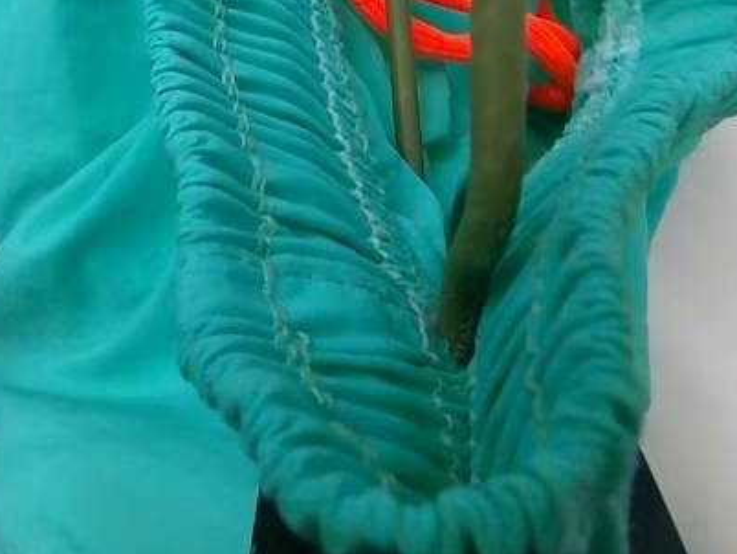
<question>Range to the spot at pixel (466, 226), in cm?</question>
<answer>7.2 cm.</answer>
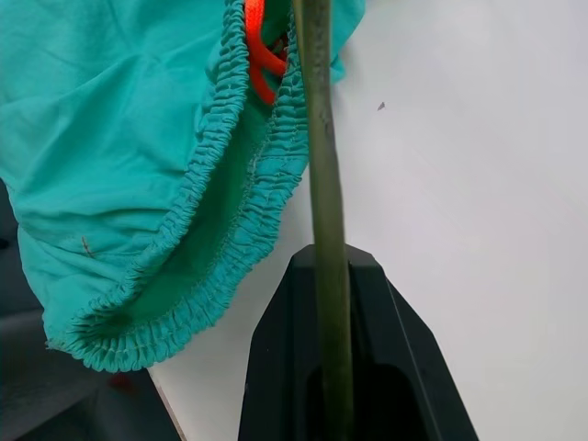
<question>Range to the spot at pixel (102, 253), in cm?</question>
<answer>12.0 cm.</answer>
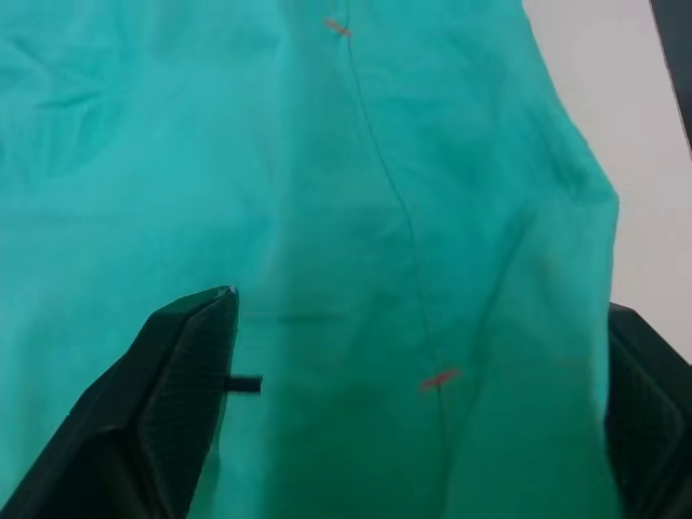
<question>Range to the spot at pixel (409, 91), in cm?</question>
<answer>11.9 cm.</answer>
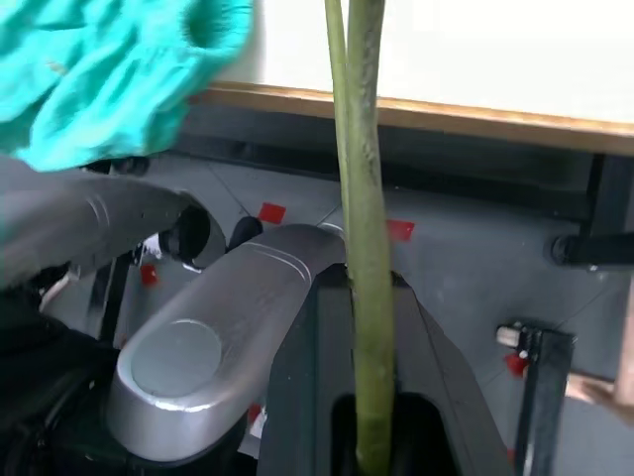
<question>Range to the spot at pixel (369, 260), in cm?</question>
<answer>6.1 cm.</answer>
